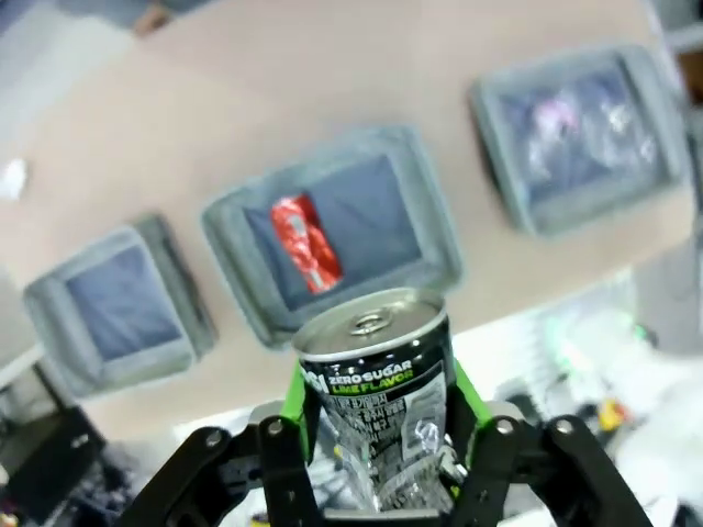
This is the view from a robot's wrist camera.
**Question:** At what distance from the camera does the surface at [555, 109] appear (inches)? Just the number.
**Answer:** 17.1

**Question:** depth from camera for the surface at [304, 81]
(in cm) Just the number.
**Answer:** 48.6

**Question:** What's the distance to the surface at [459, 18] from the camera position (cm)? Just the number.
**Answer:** 44.9

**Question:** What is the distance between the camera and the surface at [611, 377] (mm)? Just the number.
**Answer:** 564

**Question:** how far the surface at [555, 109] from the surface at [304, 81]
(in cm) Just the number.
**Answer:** 32.6

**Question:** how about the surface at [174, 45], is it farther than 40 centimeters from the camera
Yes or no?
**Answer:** yes

